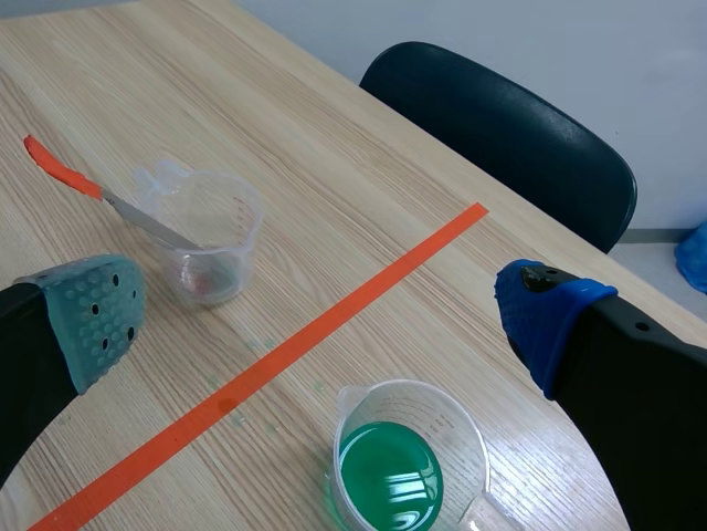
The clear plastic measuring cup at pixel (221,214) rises 3.4 in from the table.
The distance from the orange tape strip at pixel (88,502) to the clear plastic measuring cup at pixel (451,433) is 9.4 in.
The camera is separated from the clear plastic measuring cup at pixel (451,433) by 11.3 in.
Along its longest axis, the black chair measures 16.1 in.
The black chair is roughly 4.8 in across.
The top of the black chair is 2.8 in above the table.
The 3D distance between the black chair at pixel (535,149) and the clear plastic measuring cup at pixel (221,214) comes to 16.5 in.
